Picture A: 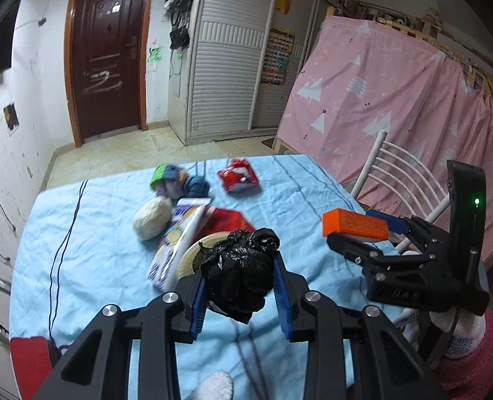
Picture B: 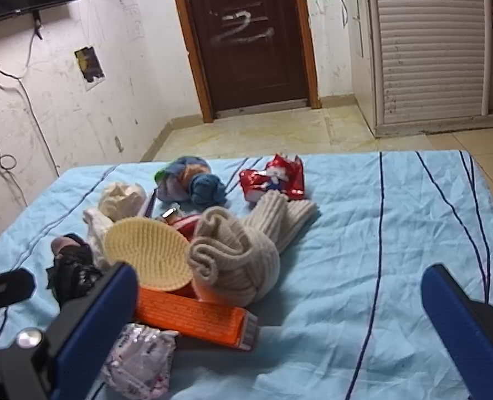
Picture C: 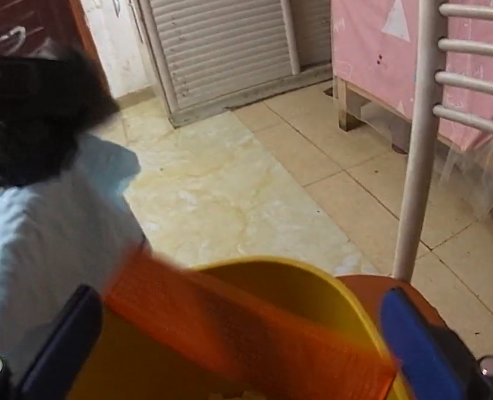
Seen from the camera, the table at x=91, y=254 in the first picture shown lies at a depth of 7.2 inches.
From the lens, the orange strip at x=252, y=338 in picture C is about 3.9 inches away.
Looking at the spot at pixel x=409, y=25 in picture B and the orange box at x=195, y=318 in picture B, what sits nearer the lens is the orange box at x=195, y=318 in picture B.
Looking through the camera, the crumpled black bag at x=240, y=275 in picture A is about 3.9 inches away.
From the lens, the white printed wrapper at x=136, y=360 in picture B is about 7.1 inches away.
